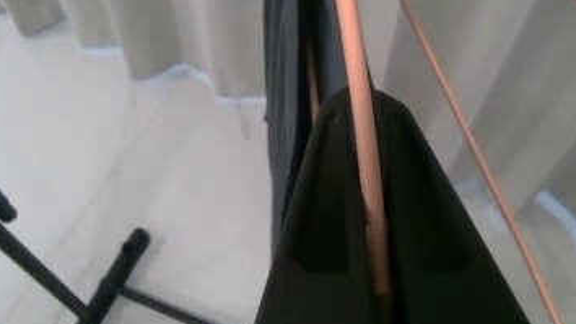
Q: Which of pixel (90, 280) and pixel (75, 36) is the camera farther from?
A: Pixel (75, 36).
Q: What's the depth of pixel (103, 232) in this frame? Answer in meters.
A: 1.22 m.
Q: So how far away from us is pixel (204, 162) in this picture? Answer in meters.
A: 1.31 m.
